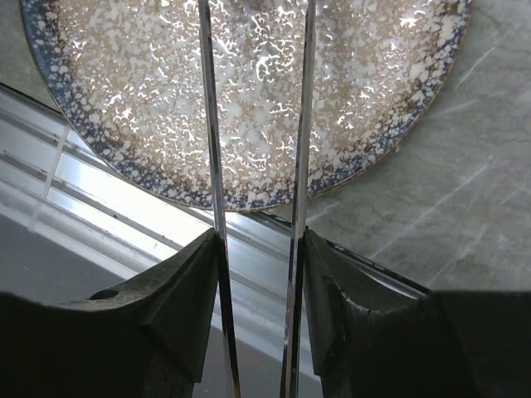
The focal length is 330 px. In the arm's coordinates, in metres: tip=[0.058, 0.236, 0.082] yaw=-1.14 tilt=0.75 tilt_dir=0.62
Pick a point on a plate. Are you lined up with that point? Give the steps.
Plate: at (258, 83)
Where the gripper would land, going straight down: (284, 208)
Error right in the image ≈ -0.015 m
Error up in the image ≈ 0.082 m
Image right, in the arm's axes = (cos(yaw), sin(yaw)) = (cos(-1.14), sin(-1.14)) = (0.418, -0.909)
Image up, in the arm's axes = (-sin(yaw), cos(yaw)) = (0.909, 0.418)
Move = error right × image right + error up × image up = -0.015 × (0.418, -0.909) + 0.082 × (0.909, 0.418) = (0.068, 0.048) m
New position = tip + move = (0.058, 0.236) + (0.068, 0.048) = (0.126, 0.284) m
Distance to move = √(0.068² + 0.048²) = 0.083 m
Lined up (within 0.02 m)? 0.083 ≥ 0.02, so no
